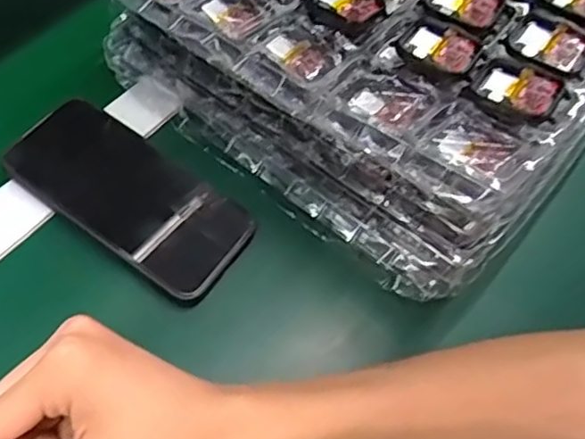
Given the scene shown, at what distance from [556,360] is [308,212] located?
15.4cm

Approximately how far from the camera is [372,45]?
15.99 inches

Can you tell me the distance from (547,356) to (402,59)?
0.174 metres

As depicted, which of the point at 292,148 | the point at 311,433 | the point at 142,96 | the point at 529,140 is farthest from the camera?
the point at 142,96

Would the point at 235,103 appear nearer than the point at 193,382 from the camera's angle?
No

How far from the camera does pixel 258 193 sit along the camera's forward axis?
445 millimetres

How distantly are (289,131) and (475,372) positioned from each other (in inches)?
6.44

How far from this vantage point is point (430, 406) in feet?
1.090

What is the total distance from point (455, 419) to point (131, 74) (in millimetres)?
296

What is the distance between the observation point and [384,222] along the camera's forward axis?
0.395 metres

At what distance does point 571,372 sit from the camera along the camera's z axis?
13.80 inches

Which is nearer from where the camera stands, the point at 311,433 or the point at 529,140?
the point at 311,433

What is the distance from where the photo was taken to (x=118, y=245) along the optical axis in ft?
1.300

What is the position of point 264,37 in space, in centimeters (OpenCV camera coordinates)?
(-1.7, -10.9, 39.5)

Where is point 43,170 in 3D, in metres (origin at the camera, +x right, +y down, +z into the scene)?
(-0.161, -0.031, 0.412)

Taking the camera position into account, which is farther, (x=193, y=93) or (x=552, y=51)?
(x=193, y=93)

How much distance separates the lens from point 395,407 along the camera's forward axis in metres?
0.327

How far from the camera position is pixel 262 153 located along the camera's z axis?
16.43 inches

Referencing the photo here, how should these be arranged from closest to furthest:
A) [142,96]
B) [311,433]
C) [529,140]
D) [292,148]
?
[311,433]
[529,140]
[292,148]
[142,96]

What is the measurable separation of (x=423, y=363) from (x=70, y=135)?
266mm

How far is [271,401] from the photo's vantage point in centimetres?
31.8

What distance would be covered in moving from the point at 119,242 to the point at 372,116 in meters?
0.167

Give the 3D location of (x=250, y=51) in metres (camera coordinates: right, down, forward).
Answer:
(-0.025, -0.097, 0.380)
